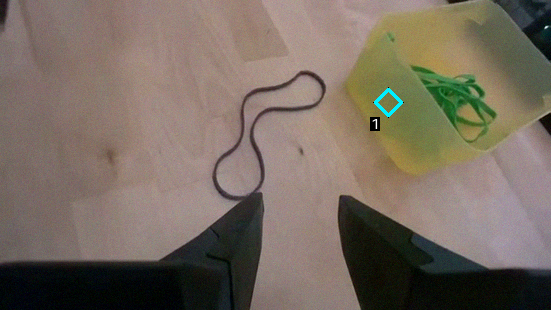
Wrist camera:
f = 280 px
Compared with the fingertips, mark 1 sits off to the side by 7.8 cm to the right.
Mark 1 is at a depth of 22.4 cm.
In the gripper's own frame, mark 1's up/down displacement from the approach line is 1.8 cm up.
